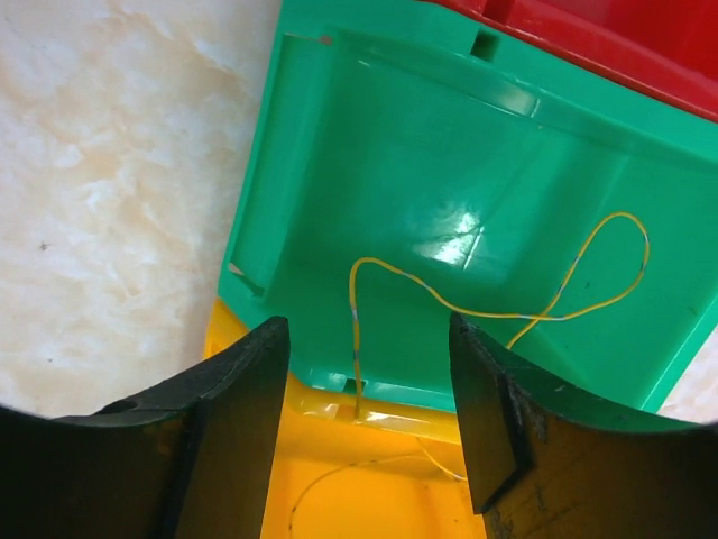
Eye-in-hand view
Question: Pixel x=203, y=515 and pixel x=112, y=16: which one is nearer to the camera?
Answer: pixel x=203, y=515

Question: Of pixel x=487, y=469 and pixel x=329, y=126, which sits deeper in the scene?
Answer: pixel x=329, y=126

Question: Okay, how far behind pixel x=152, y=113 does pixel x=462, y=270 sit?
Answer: 42 mm

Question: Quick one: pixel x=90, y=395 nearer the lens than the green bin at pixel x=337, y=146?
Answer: no

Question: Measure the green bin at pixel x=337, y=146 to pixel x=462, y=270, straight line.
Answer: 89 mm

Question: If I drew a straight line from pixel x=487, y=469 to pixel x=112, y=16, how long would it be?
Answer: 203 mm

